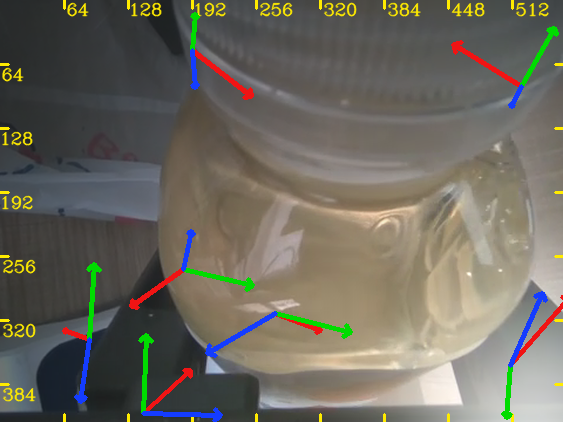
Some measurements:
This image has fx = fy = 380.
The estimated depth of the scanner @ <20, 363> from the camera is 141 millimetres.
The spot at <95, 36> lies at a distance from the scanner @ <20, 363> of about 201 millimetres.
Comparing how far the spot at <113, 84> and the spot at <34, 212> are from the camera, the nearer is the spot at <34, 212>.
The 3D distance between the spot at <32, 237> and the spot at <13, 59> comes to 101 millimetres.
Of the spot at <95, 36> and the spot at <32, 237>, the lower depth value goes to the spot at <32, 237>.
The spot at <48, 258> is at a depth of 199 millimetres.
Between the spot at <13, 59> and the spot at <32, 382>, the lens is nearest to the spot at <32, 382>.
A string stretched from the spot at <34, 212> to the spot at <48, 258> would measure 25 millimetres.
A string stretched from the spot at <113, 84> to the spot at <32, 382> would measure 186 millimetres.
